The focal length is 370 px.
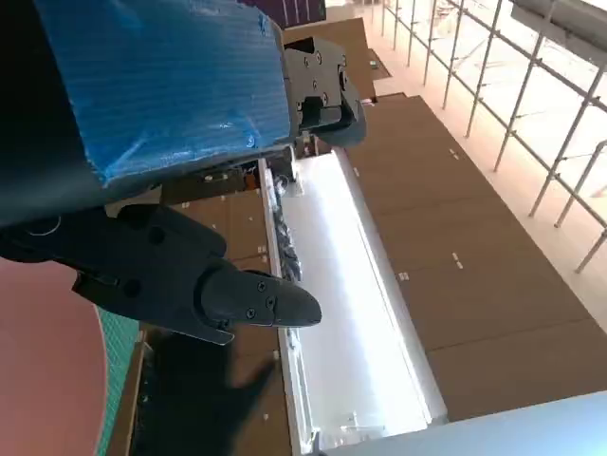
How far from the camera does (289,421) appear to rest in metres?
1.667

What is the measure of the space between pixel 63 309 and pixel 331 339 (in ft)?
6.193

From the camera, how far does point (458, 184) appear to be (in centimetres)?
259.9

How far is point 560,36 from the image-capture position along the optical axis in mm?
3056

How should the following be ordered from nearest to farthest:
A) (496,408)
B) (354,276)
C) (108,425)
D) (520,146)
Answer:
(108,425) < (496,408) < (354,276) < (520,146)

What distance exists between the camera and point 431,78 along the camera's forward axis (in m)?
4.503

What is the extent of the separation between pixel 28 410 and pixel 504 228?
2.480 meters

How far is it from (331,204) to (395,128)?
0.946 m

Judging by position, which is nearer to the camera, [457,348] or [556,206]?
[457,348]

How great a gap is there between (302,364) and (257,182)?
4.595 ft

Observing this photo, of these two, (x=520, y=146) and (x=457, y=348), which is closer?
(x=457, y=348)

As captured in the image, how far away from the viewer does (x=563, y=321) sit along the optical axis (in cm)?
185.1

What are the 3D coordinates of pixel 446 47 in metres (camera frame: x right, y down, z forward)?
(1.765, -2.246, 4.522)

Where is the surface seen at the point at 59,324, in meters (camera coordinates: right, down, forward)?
(-0.210, 0.081, 0.319)

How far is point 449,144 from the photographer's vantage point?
114.48 inches

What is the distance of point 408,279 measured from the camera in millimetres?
2153

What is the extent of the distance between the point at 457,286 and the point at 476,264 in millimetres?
198

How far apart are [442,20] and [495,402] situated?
4.595m

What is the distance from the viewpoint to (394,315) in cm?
205.5

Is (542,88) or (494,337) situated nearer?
(494,337)

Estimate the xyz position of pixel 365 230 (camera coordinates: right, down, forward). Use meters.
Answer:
(0.426, -0.001, 2.510)

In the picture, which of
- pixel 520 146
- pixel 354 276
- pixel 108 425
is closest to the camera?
pixel 108 425

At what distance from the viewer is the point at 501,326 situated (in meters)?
1.880
